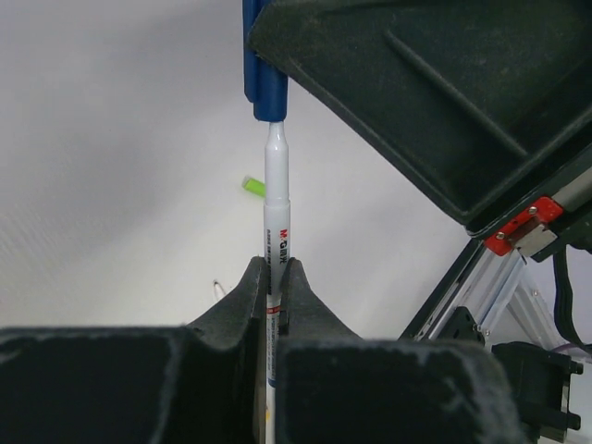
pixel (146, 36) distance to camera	333 mm
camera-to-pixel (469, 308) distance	517 mm
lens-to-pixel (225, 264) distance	335 mm
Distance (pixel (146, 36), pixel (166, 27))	24 mm
